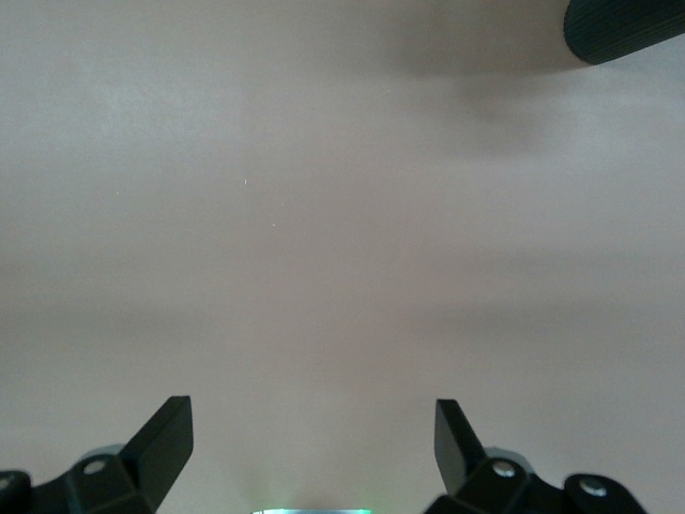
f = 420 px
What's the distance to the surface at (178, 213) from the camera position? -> 55.8 centimetres
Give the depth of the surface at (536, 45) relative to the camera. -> 51.2 centimetres
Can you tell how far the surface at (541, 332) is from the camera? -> 60.2 centimetres
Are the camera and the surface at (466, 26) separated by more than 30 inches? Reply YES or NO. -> NO
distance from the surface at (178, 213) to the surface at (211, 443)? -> 36.1 centimetres
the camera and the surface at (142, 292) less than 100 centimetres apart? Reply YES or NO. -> YES
